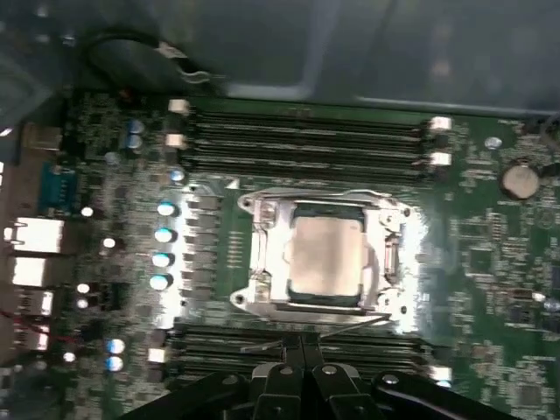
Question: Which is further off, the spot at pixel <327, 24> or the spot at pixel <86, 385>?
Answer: The spot at pixel <86, 385> sits farther back.

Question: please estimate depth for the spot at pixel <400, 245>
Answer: I'd estimate 20.1 cm.

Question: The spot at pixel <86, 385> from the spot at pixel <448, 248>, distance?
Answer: Estimated: 22.1 cm.

